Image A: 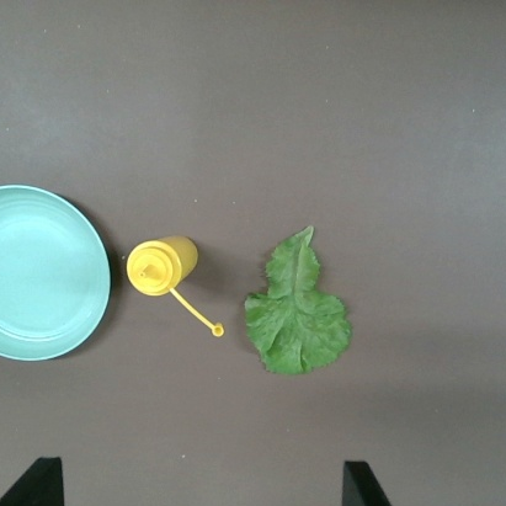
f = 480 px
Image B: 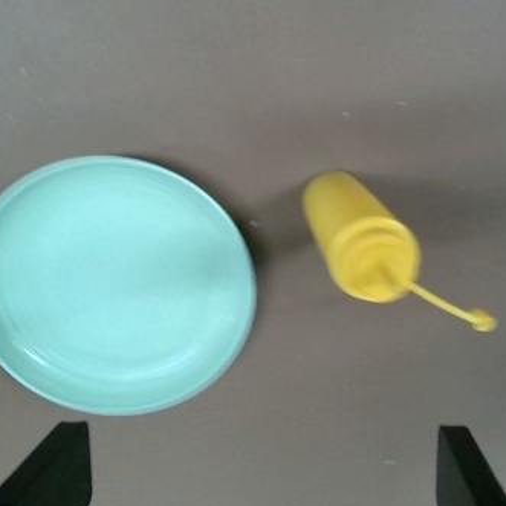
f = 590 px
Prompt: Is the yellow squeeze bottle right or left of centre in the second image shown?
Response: Right

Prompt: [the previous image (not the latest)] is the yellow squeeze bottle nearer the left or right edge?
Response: Left

